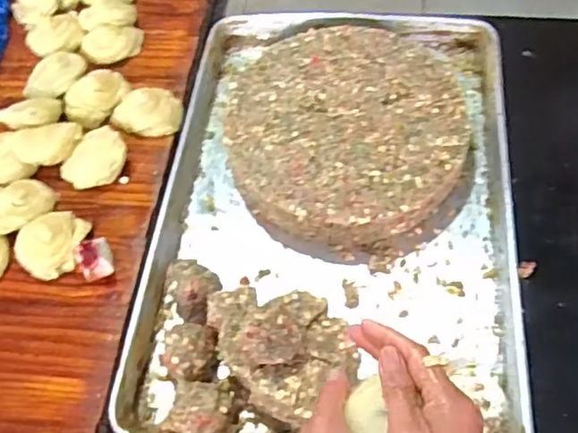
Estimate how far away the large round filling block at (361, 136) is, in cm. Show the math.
Opposite edges: (223, 136), (470, 136)
Physical size ≈ 31.4 cm
Apparent size = 470 - 223 = 247 px
Focal length ≈ 590 px
Depth = focal length * physical size / apparent size = 590 * 31.4 / 247 = 75.0 cm
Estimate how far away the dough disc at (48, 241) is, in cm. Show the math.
Opposite edges: (17, 232), (89, 232)
Physical size ≈ 8.3 cm
Apparent size = 89 - 17 = 72 px
Depth = focal length * physical size / apparent size = 590 * 8.3 / 72 = 68.0 cm
